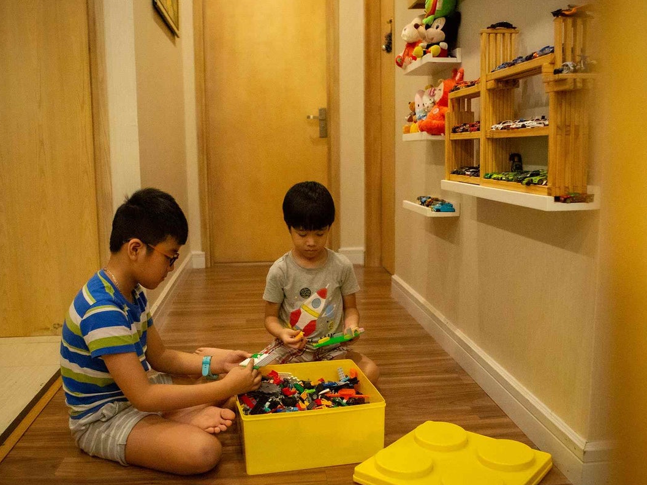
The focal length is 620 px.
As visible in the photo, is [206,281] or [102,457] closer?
[102,457]

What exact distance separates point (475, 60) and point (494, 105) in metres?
0.36

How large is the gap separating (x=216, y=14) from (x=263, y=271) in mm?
1466

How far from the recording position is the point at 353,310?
1.73 meters

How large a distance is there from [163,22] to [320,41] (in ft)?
3.57

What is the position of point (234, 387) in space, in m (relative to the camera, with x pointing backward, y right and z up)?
(-1.32, -0.19, -0.31)

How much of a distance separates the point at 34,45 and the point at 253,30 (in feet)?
5.60

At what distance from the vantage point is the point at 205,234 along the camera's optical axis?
3.57 meters

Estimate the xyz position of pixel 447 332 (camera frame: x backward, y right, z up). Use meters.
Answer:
(-2.04, 0.41, -0.30)

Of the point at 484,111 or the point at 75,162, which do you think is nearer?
the point at 484,111

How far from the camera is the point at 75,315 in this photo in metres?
1.25

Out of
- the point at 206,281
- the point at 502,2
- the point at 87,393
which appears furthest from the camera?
the point at 206,281

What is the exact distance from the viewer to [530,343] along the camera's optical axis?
1.44 metres

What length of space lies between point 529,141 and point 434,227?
0.78 m

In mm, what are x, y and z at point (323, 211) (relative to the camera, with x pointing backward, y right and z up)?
(-1572, -1, 79)

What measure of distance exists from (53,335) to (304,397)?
3.65ft

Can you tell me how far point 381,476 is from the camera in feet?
3.98

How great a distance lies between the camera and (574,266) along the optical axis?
3.93 feet

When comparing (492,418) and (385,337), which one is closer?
(492,418)

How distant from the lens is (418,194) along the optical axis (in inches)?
95.4

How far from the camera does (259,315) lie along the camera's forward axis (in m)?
2.51

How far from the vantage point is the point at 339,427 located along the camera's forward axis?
1301mm

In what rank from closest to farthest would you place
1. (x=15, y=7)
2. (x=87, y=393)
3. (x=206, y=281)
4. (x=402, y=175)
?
(x=87, y=393)
(x=15, y=7)
(x=402, y=175)
(x=206, y=281)
